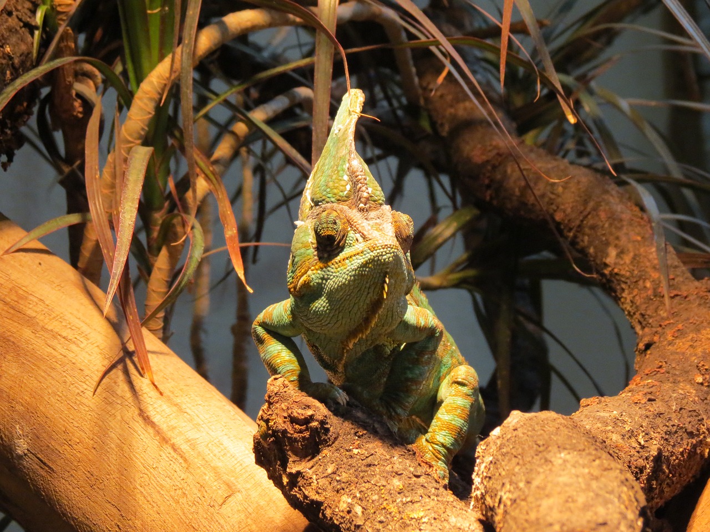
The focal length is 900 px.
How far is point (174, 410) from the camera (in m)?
0.339
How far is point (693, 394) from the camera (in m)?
0.329
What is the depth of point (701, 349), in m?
0.356
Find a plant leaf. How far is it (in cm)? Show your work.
Position in the image: (128, 214)
Opposite edges: (105, 313), (142, 146)
Apparent size = sqrt((142 - 105)**2 + (313 - 146)**2) = 171 px
Actual size ~ 6.5 cm
Depth = focal length * actual size / apparent size = 900 * 6.5 / 171 = 34.2 cm
